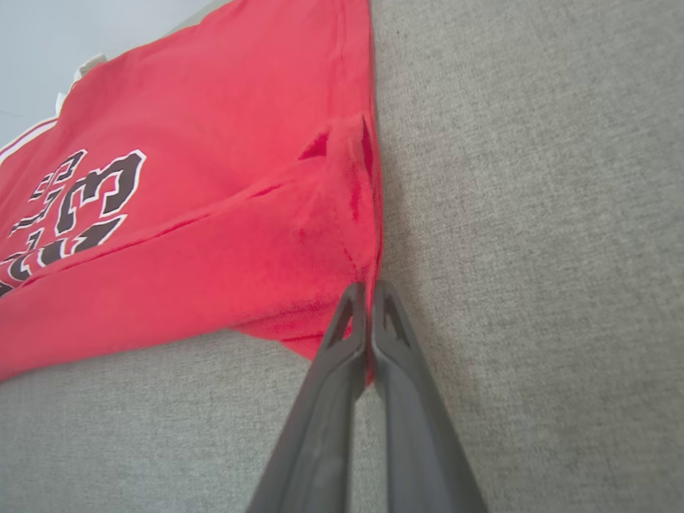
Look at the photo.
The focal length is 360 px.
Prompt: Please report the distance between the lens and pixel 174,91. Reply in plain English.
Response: Looking through the camera, pixel 174,91 is about 0.234m away.

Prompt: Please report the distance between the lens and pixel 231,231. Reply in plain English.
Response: Looking through the camera, pixel 231,231 is about 0.139m away.

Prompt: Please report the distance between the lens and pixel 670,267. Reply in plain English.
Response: Looking through the camera, pixel 670,267 is about 0.076m away.

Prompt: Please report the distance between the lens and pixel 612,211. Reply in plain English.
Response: Looking through the camera, pixel 612,211 is about 0.088m away.

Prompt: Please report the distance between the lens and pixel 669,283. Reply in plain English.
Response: Looking through the camera, pixel 669,283 is about 0.075m away.

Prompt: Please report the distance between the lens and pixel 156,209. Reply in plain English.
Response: Looking through the camera, pixel 156,209 is about 0.185m away.

